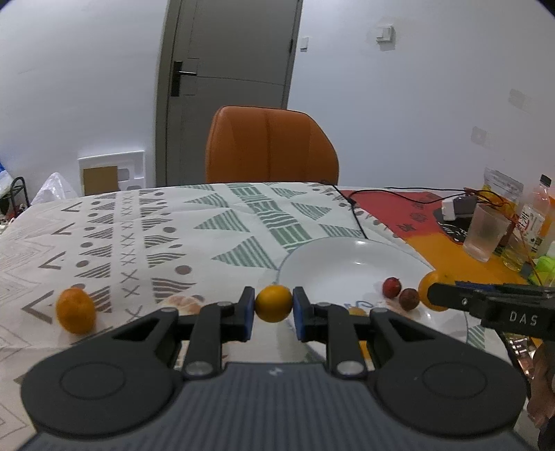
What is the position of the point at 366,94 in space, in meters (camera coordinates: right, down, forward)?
(0.427, -0.643, 1.030)

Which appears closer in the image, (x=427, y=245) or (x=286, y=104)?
(x=427, y=245)

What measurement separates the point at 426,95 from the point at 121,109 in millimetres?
1594

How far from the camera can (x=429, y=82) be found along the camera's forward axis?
2.355 feet

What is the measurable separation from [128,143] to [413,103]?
5.095 ft

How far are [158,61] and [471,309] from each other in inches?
67.43

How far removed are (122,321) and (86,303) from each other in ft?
0.133

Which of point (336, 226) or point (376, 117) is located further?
point (376, 117)

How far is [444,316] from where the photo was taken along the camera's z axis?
225 mm

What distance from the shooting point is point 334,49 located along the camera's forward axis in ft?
3.755

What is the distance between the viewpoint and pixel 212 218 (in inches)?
15.17

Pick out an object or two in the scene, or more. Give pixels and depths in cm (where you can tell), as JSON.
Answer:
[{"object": "white plate", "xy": [333, 257], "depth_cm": 30.0}, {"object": "frosted cup", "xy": [485, 230], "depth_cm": 38.1}, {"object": "bottle", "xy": [536, 218]}, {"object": "orange chair", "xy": [271, 145], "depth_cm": 81.9}]

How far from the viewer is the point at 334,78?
120.1cm

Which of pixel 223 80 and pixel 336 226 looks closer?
pixel 336 226

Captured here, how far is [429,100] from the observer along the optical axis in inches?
29.35

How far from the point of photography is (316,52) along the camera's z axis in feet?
4.227

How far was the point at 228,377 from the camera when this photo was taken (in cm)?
5.5

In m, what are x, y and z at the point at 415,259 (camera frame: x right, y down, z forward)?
(0.179, 0.035, 0.294)
